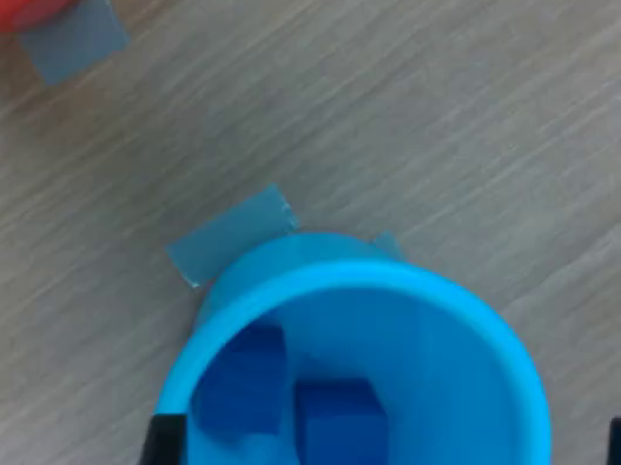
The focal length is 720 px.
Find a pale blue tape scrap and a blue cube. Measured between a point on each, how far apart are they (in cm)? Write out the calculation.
Pale blue tape scrap: at (263, 218), depth ≈ 24.5 cm
Blue cube: at (342, 420), depth ≈ 22.4 cm
Difference across the image ≈ 6.6 cm
Depth difference = 24.5 - 22.4 = 2.1 cm
Total distance = √(difference across the image² + depth difference²) = √(6.6² + 2.1²) = 6.9 cm
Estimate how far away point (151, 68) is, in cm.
23.6
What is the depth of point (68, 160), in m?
0.240
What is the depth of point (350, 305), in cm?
24.3
